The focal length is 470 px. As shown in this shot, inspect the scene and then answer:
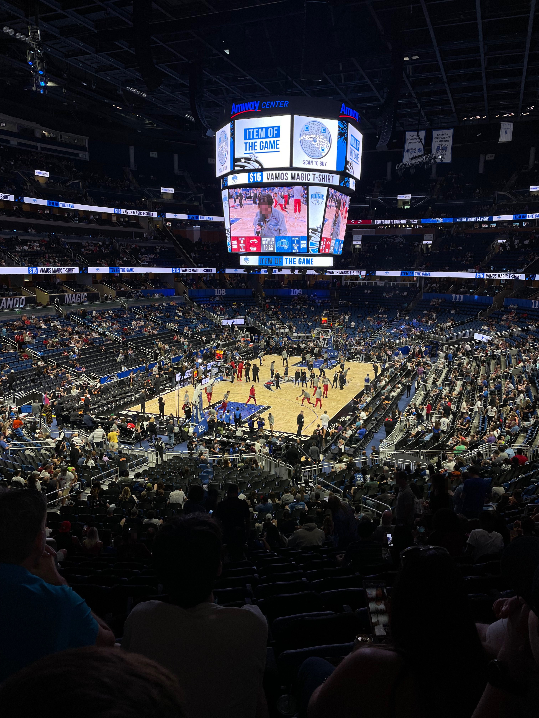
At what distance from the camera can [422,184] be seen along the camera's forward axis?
5628 centimetres

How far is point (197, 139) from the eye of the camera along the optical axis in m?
54.5

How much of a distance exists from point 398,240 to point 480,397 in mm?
39727

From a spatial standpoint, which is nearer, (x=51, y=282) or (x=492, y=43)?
(x=492, y=43)

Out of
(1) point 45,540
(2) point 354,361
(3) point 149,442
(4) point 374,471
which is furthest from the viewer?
(2) point 354,361

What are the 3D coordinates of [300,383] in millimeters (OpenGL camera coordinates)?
(2029, -1584, -31094)

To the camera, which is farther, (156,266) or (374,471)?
(156,266)

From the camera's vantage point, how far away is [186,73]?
30.4 meters

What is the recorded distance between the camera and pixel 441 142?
39969 millimetres

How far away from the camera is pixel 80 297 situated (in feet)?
131

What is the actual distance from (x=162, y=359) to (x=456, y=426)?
21.4 meters

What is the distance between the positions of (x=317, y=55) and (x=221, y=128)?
5.78 meters

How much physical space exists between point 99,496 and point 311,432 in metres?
12.7

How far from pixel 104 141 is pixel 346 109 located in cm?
3726

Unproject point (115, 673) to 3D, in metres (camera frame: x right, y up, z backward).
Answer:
(-0.26, -0.53, -0.79)

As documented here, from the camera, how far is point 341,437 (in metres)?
20.5

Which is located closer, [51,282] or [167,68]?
[167,68]

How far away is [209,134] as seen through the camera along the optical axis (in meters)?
29.5

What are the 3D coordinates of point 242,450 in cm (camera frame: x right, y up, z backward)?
(-110, -369, -1912)

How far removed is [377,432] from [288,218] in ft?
36.9

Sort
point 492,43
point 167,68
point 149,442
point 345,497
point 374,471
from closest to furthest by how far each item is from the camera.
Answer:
point 345,497
point 374,471
point 149,442
point 492,43
point 167,68

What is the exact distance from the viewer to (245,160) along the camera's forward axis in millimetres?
22047

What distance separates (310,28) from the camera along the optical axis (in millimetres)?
19453
